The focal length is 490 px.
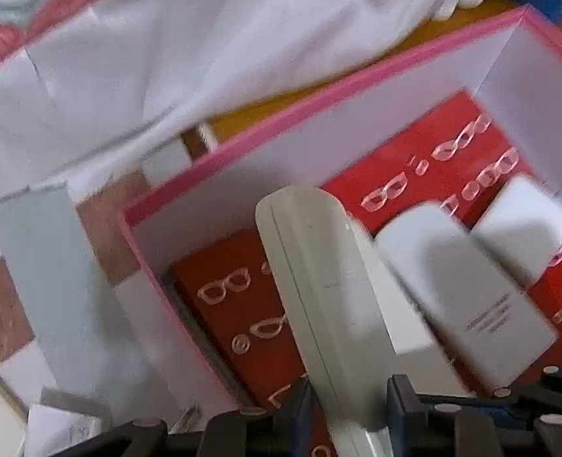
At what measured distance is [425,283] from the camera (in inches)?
10.77

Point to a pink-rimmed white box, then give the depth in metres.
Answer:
(556,41), 0.271 metres

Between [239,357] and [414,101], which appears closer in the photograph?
[239,357]

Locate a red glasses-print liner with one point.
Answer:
(400, 181)

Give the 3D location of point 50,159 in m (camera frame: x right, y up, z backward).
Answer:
(-0.158, 0.049, -0.307)

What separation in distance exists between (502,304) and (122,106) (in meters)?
0.268

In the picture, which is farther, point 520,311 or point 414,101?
point 414,101

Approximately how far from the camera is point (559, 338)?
27.1cm

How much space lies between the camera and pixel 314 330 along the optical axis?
0.474 ft

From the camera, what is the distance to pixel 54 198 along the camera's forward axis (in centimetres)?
32.7

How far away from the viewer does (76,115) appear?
0.947ft

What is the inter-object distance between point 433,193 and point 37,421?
0.944 ft

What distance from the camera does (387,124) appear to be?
30.9 cm

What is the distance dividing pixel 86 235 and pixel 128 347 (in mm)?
83

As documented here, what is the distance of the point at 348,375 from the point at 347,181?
196mm

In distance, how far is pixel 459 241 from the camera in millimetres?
287

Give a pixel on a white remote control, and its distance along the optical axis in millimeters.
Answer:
(320, 297), 146 millimeters

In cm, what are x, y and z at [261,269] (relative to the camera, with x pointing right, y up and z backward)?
(-1.1, -2.3, -28.1)

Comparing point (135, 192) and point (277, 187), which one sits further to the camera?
point (135, 192)

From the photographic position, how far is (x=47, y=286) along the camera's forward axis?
0.305 meters
